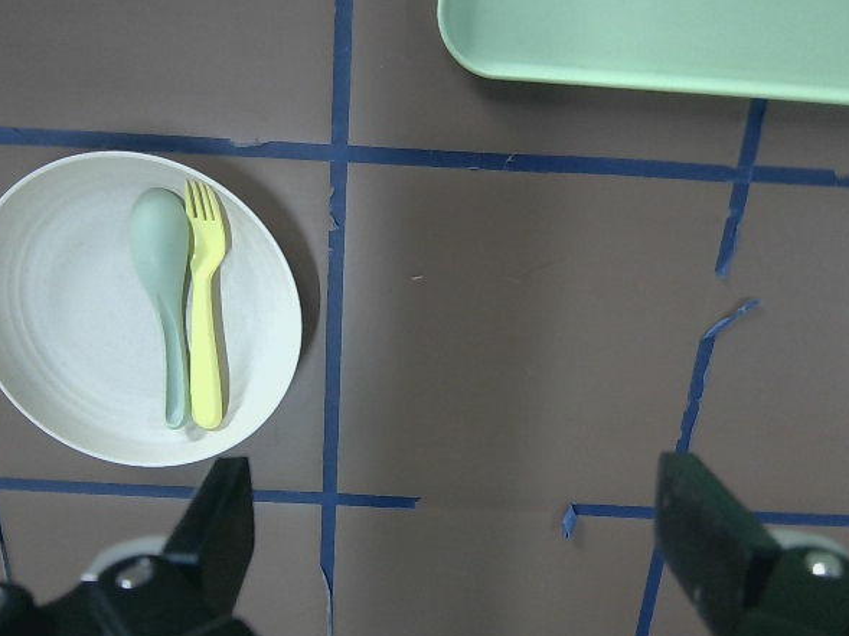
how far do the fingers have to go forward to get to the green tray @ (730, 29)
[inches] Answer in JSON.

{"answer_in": 10}

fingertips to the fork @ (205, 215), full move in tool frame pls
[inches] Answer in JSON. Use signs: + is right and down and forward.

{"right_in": -5, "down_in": -2, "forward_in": 10}

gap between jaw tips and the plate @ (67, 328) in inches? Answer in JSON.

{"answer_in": 14}

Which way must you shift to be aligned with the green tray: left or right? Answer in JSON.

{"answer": "right"}

